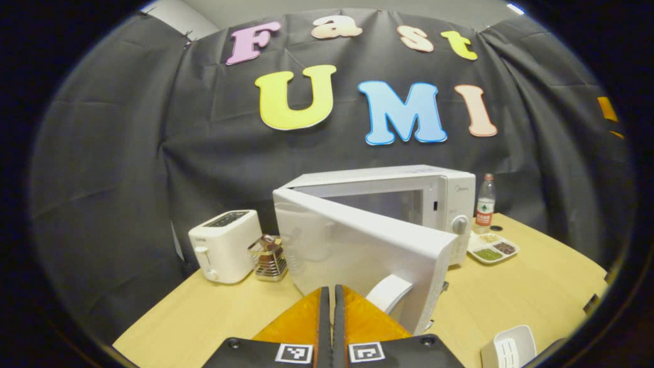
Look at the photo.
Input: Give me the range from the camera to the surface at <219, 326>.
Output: 0.271 m
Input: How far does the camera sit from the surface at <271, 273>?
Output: 0.468 m
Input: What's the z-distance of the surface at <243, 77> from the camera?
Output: 0.756 m
